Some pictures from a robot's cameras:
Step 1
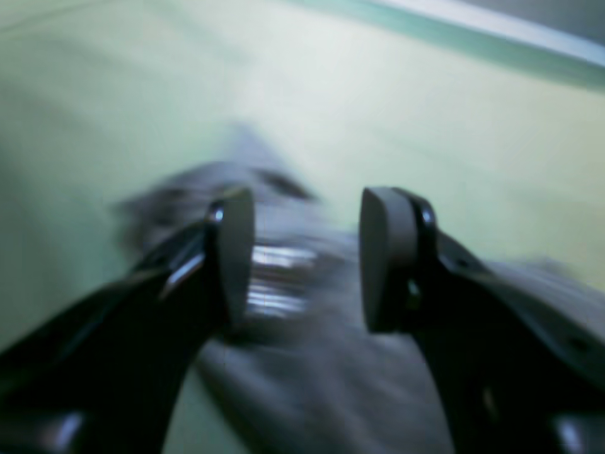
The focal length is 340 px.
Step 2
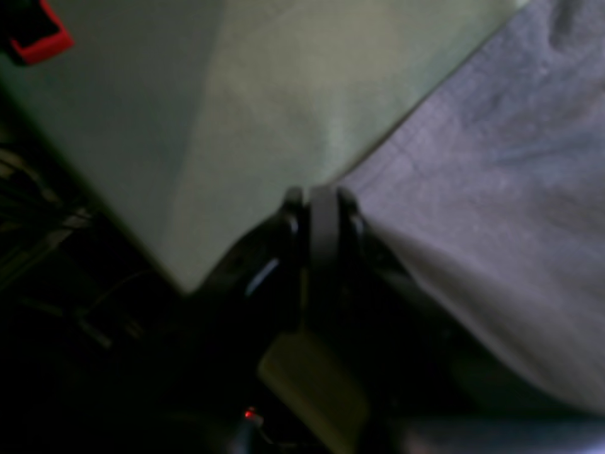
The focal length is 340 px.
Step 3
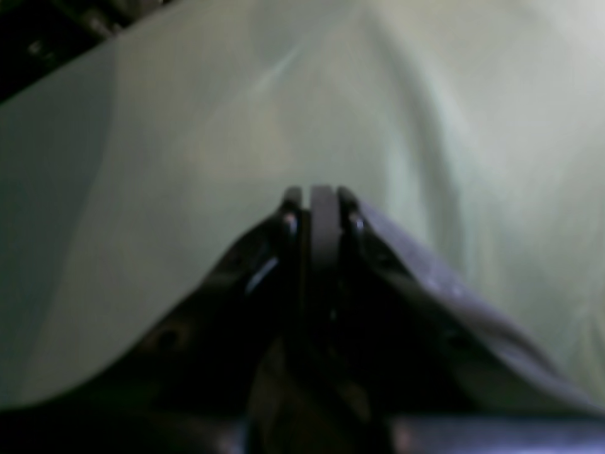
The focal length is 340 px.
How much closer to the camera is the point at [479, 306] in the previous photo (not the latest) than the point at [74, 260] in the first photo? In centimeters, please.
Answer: 4.0 centimeters
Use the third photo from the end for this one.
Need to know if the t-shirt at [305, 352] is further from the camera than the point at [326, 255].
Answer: nope
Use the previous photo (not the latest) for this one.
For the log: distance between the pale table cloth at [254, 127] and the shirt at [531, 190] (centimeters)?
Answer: 18.1 centimeters
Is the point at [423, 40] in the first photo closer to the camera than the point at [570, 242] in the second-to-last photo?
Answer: nope
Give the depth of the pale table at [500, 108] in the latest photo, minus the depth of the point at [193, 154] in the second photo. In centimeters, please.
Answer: 3.6 centimeters
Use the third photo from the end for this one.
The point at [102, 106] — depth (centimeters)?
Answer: 30.3 centimeters
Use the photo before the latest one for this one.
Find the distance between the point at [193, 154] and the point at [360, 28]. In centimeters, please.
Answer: 14.3 centimeters
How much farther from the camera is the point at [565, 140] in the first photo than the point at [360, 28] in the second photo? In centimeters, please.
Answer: 14.0 centimeters
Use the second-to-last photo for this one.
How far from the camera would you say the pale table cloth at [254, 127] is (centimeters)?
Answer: 20.5 centimeters
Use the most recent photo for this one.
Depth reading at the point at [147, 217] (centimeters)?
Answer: 19.6 centimeters
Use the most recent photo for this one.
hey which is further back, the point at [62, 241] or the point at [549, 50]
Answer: the point at [549, 50]
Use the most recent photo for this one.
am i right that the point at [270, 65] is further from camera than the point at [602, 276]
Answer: yep
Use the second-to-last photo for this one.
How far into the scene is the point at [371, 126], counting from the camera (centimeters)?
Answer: 21.6 centimeters
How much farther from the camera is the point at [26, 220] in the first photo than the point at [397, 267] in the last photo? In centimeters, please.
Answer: 15.7 centimeters
